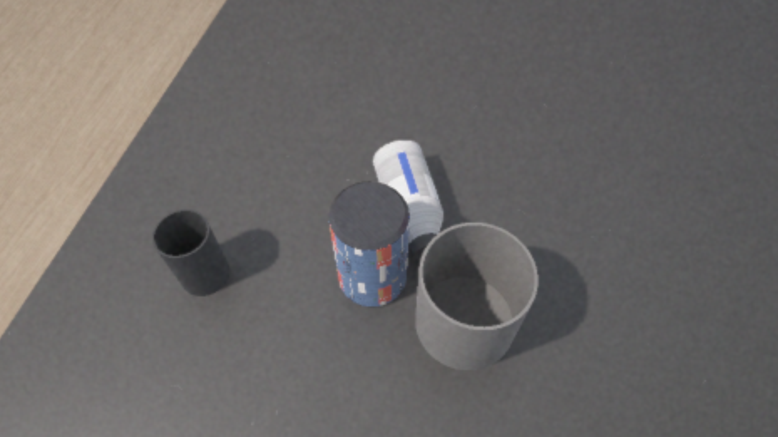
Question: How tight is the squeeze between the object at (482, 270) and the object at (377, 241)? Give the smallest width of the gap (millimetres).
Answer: 18

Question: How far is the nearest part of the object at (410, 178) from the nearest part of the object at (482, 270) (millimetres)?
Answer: 18

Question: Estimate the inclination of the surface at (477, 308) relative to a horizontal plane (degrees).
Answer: 0

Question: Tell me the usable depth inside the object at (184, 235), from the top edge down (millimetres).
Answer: 74

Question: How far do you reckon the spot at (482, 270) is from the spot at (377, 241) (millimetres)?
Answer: 141

